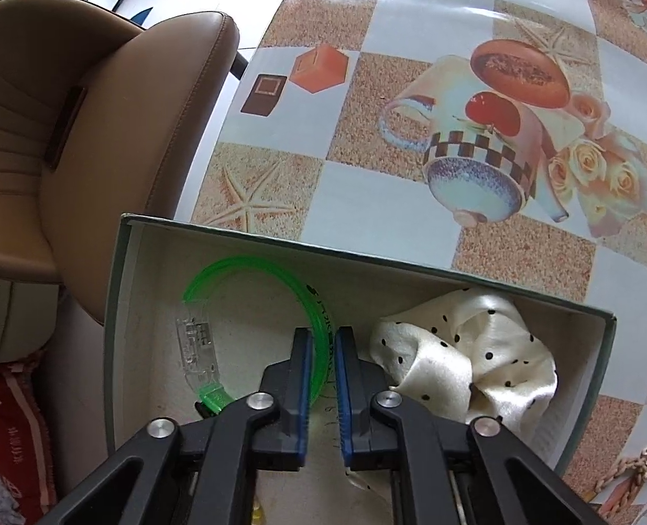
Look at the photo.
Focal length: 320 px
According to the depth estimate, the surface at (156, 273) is 15.8 cm from the camera.
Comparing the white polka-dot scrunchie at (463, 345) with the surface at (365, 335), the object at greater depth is the surface at (365, 335).
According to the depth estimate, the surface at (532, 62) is 11.3 cm from the camera.
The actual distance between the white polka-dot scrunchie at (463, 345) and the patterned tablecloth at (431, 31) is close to 15.0 cm.
